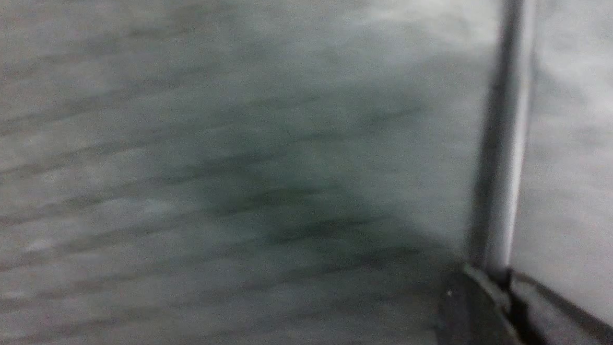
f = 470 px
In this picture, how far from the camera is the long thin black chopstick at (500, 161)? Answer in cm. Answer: approximately 10.8 centimeters
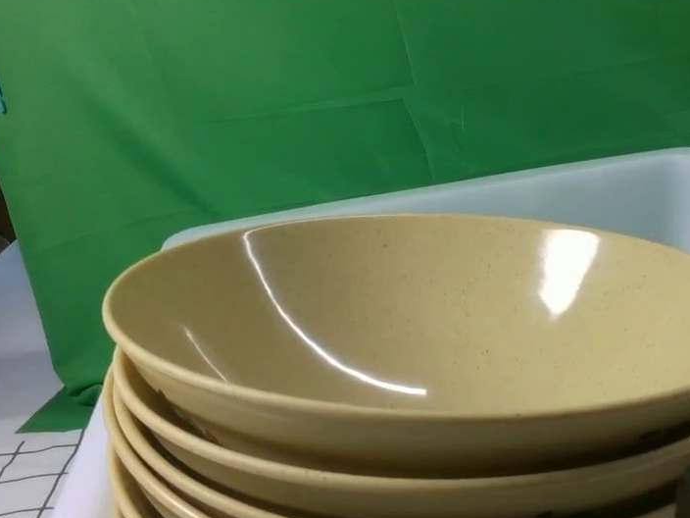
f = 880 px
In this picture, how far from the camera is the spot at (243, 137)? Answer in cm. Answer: approximately 65.7 centimeters
